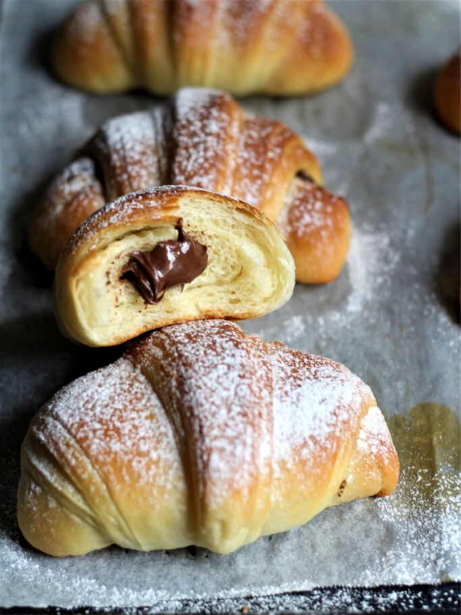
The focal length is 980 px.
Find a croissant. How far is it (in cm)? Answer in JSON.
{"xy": [198, 447], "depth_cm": 30.2}
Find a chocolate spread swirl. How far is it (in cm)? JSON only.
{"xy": [166, 265], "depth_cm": 32.3}
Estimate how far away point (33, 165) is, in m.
0.448
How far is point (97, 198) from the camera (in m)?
0.384
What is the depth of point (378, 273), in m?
0.412
